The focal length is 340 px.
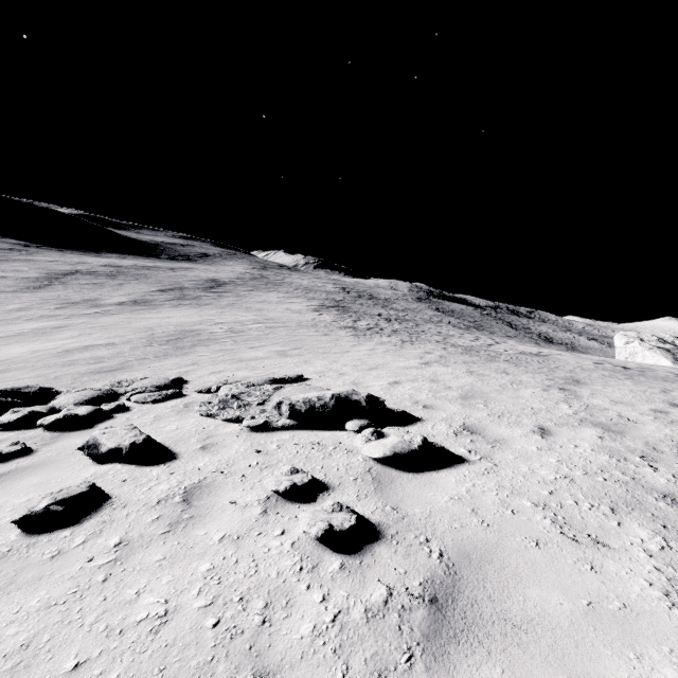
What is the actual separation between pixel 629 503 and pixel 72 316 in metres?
32.7

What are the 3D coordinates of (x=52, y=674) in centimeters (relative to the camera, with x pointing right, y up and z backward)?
(-171, -200, -202)

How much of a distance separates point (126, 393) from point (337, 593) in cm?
847

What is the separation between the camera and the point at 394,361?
1307 centimetres

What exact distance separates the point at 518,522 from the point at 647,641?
1153mm

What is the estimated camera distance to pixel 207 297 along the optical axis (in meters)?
41.1

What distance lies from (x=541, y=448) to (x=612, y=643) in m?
2.96

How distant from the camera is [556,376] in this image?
34.2 feet

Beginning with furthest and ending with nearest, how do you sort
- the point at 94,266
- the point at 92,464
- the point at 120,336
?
the point at 94,266
the point at 120,336
the point at 92,464

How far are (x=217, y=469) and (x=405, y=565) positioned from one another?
2799 millimetres

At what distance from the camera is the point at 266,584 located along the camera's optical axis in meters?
2.59

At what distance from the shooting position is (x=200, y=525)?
334 cm

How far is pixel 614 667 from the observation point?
75.2 inches

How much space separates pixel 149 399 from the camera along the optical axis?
7988 millimetres

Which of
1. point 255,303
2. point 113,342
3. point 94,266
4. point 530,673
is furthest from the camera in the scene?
point 94,266

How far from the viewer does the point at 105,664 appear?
2.05 m

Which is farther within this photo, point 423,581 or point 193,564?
point 193,564

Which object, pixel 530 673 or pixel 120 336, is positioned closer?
pixel 530 673

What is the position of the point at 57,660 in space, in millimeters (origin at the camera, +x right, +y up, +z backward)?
(-1745, -1995, -2104)

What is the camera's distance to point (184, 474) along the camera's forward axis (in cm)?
443

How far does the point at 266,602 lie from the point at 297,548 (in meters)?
0.56

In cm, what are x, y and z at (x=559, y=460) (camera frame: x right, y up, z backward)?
(286, -157, -438)
